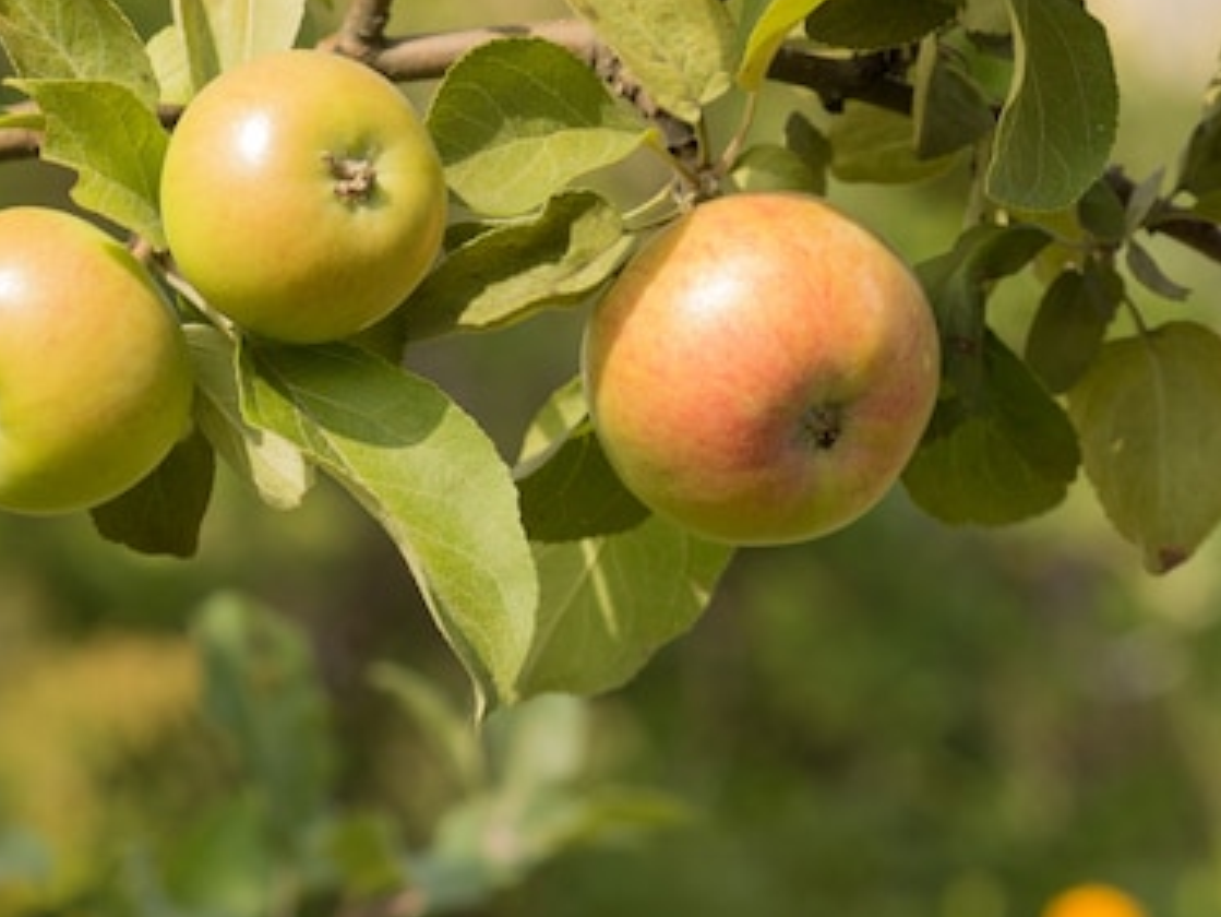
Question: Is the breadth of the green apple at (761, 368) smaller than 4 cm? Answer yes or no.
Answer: No

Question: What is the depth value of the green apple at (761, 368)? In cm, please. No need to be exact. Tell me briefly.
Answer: Depth: 75 cm.

